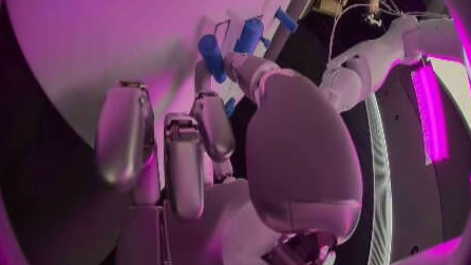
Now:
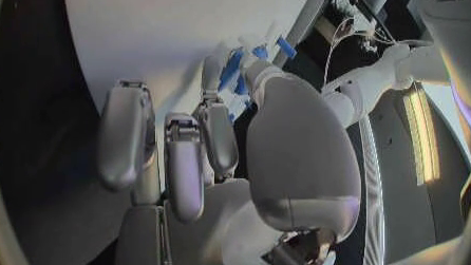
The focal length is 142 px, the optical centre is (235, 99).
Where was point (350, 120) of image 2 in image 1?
[357, 98]
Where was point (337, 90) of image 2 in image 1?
[343, 65]
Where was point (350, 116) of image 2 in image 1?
[357, 94]
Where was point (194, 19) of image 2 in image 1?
out of view
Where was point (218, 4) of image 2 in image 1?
out of view
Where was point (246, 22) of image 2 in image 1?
out of view
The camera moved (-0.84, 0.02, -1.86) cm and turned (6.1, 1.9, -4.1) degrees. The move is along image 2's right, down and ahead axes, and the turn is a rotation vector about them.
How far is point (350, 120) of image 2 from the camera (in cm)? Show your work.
In image 1: (357, 98)
Lens distortion: too large to triangulate
Estimated depth ≈ 29.4 cm
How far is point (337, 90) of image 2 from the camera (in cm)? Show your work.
In image 1: (343, 65)
Lens distortion: too large to triangulate
Estimated depth ≈ 32.5 cm
